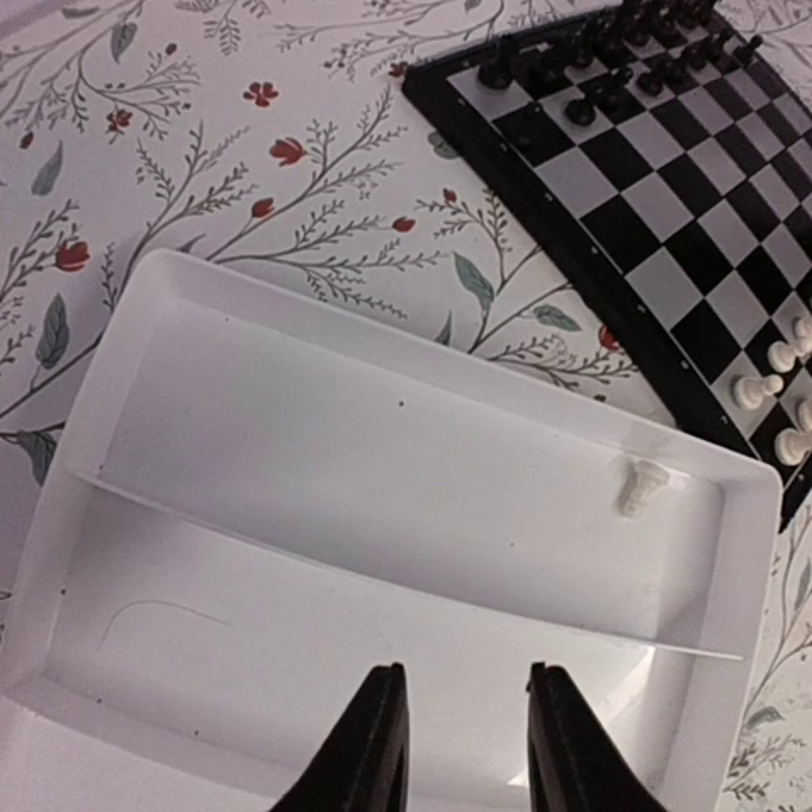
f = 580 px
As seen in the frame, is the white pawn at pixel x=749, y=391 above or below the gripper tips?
above

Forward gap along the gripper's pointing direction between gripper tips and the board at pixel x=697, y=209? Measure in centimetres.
around 22.5 cm

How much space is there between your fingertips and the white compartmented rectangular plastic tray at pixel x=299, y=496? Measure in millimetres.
around 124 mm

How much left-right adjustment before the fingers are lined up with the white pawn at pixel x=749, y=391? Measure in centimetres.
12.7 cm right

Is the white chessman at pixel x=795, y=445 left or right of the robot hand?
right

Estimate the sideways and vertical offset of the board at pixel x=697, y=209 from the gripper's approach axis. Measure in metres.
0.117 m right, 0.057 m up

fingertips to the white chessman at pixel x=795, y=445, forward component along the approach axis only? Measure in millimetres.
around 146 mm

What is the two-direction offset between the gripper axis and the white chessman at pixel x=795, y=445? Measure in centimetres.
15.2 cm right, 3.7 cm down

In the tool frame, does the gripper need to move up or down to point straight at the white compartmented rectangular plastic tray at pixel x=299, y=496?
down

